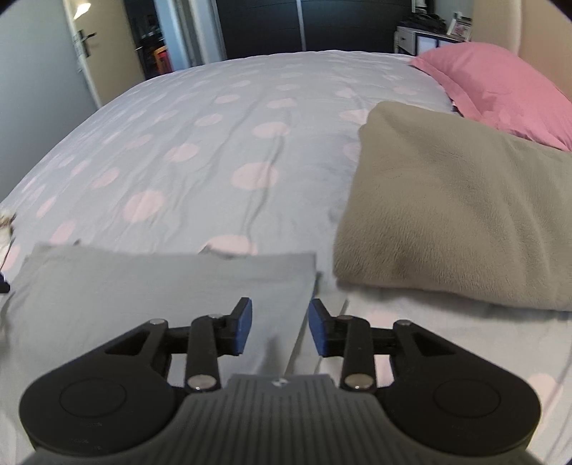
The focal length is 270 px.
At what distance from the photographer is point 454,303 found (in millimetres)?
215

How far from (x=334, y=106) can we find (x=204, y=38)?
6.452ft

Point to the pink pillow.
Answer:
[501,89]

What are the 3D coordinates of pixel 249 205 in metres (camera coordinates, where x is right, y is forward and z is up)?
(-0.042, 0.329, 0.044)

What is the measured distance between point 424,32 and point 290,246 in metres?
1.542

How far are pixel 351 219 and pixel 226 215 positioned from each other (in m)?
0.169

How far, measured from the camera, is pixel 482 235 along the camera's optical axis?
0.181 m

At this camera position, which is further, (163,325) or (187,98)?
(187,98)

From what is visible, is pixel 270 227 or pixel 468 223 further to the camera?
pixel 270 227

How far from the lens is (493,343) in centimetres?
17.9

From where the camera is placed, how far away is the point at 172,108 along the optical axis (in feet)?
2.130

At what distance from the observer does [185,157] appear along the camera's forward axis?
436 mm

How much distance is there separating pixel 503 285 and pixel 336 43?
2073 mm

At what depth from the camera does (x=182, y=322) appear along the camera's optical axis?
0.220 meters

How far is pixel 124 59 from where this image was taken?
1.542m

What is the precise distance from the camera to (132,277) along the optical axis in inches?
10.21

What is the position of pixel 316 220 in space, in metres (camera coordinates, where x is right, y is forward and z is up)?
(0.038, 0.300, 0.023)

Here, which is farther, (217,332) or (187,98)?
(187,98)

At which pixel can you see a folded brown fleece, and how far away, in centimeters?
(458,222), 18.8 centimeters
